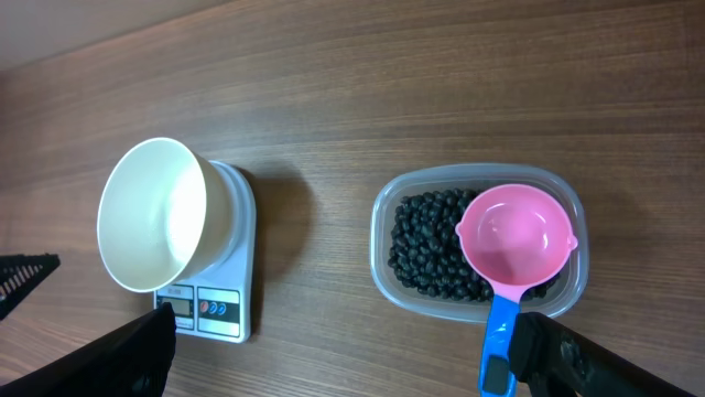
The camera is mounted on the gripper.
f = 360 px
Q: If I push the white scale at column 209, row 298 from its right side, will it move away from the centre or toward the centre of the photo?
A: away from the centre
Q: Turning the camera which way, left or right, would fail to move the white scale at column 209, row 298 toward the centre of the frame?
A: right
